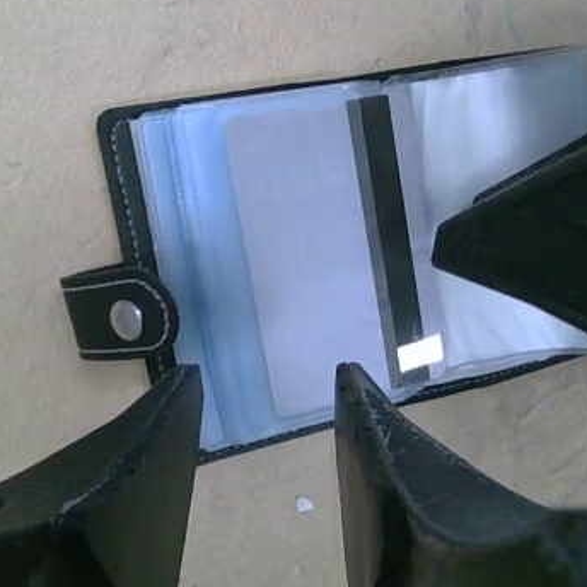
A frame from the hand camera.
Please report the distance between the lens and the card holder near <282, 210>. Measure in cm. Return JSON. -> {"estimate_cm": 18.4}
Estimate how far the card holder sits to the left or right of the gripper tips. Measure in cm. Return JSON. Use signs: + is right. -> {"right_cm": 0.3}
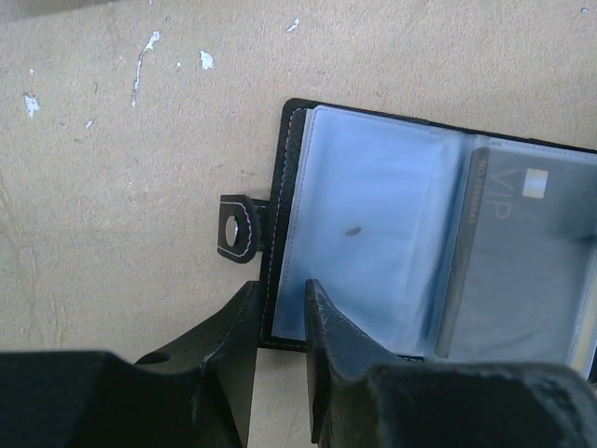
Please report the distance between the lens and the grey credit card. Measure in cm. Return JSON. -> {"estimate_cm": 14.5}
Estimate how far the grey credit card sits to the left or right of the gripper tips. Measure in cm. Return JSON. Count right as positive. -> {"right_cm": 9.6}
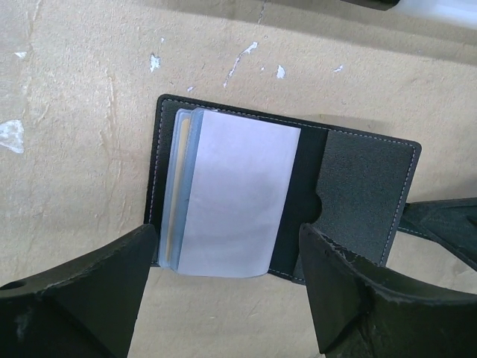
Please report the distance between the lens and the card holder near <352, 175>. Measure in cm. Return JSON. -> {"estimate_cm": 17.5}
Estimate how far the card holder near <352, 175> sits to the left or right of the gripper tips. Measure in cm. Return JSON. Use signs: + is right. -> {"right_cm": 7.5}
